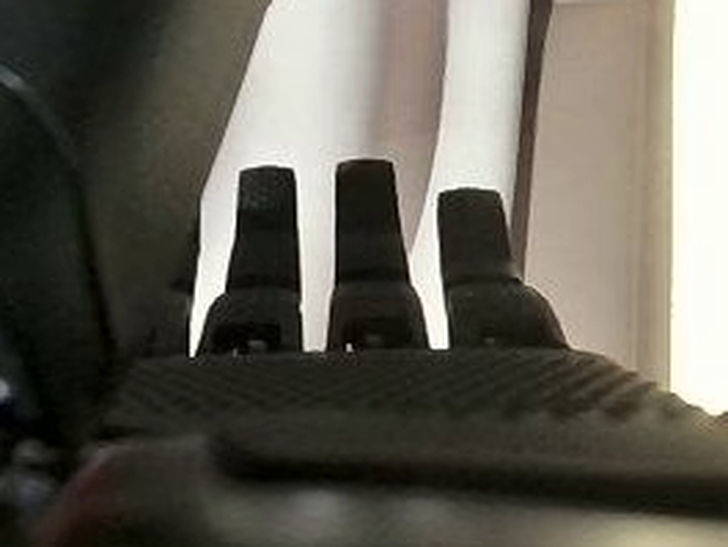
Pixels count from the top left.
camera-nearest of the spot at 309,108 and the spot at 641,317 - The spot at 309,108
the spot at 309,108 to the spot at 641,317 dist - 22 cm
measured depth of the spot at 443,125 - 46 cm
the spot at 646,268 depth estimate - 50 cm
